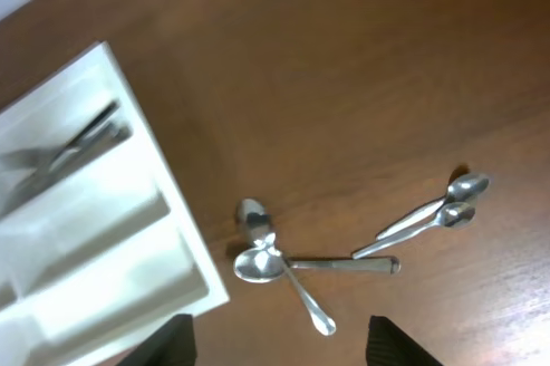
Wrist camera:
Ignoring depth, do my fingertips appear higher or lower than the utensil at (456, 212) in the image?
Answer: lower
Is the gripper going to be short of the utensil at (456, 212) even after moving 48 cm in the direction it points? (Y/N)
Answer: N
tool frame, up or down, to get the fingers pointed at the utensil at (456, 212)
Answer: down
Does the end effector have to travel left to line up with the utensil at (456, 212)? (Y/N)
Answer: N
